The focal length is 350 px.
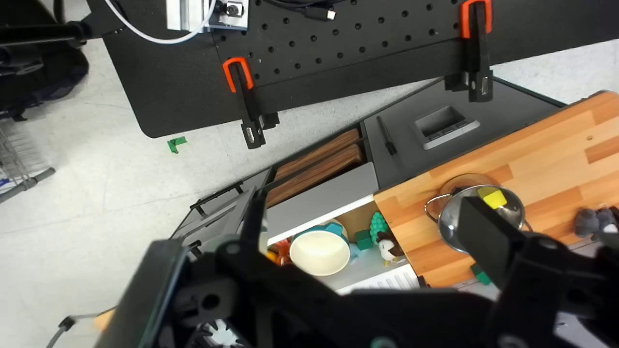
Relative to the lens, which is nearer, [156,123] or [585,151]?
[156,123]

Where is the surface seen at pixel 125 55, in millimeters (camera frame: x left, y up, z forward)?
(237, 153, 458)

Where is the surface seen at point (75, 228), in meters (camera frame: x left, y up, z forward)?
(0.970, -0.225, 1.478)

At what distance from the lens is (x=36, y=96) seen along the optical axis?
109.3cm

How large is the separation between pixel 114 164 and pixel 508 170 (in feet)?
4.252

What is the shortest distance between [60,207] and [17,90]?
56.9cm

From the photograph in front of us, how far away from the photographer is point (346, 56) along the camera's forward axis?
1.433 feet

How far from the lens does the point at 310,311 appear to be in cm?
7.9

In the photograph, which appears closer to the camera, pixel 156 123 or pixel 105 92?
pixel 156 123

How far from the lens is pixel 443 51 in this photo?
1.391 feet

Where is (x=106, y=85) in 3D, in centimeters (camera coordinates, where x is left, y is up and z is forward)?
(68.9, 30.3, 120.7)

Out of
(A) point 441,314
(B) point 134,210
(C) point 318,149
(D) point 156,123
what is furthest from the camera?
(B) point 134,210

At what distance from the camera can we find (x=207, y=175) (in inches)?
52.18

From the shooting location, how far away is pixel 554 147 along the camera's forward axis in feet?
1.907

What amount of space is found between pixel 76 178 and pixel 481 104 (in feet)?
4.652

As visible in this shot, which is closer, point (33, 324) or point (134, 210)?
point (134, 210)

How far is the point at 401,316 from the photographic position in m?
0.086

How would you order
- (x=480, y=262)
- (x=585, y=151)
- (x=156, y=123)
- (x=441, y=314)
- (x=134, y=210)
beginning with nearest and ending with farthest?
1. (x=441, y=314)
2. (x=480, y=262)
3. (x=156, y=123)
4. (x=585, y=151)
5. (x=134, y=210)

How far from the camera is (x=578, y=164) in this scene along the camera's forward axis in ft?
1.936

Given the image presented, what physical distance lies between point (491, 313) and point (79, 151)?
5.044 feet

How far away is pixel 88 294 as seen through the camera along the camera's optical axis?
163.6 cm

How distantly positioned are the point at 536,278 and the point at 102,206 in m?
1.602
